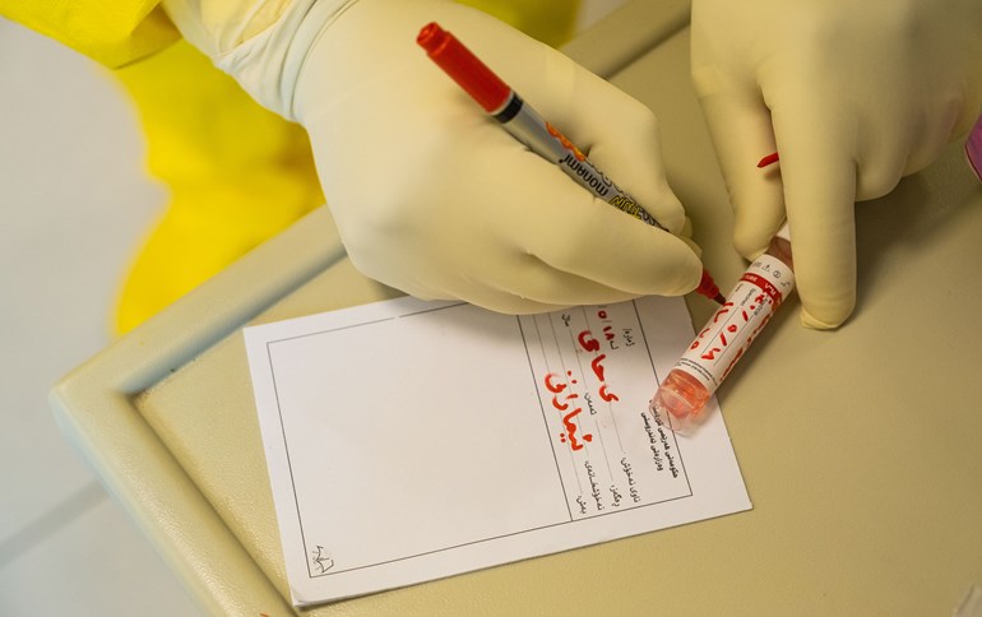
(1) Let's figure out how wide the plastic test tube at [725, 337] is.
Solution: Around 15 millimeters
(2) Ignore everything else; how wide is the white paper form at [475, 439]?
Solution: Around 84 millimeters
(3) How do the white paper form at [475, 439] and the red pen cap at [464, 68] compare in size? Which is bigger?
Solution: The white paper form
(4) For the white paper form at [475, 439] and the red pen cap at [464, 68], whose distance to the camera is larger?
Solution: The white paper form
